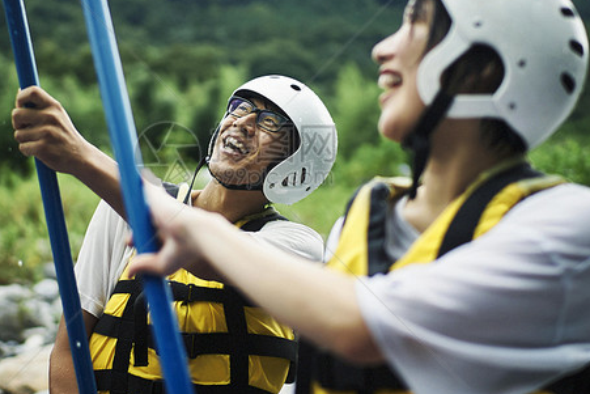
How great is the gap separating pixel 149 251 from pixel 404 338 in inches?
20.0

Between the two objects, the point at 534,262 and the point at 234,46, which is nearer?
the point at 534,262

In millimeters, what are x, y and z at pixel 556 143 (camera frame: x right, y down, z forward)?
(2971, -620, 9315)

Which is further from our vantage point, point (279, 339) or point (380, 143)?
point (380, 143)

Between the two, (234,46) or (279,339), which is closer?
(279,339)

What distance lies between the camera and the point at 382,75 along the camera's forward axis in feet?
4.87

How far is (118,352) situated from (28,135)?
77cm

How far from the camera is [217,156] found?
2.56 metres

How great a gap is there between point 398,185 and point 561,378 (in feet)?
1.51

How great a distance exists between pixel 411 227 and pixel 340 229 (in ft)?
0.55

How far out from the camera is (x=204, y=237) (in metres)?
1.33

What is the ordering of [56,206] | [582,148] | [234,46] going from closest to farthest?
[56,206] → [234,46] → [582,148]

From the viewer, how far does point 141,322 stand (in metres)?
2.34

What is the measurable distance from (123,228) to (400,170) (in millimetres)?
2691

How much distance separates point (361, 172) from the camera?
180 inches

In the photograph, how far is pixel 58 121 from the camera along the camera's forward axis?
191 cm

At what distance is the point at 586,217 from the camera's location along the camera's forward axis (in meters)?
1.27

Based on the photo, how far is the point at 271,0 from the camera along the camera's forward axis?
650cm

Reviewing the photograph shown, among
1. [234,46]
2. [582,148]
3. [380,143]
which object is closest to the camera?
[380,143]

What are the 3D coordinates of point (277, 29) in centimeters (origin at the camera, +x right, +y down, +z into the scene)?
(-13, -123, 581)

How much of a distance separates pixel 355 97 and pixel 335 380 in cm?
279

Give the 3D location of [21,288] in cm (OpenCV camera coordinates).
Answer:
(-214, 72, 614)

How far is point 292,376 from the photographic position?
2.53 meters
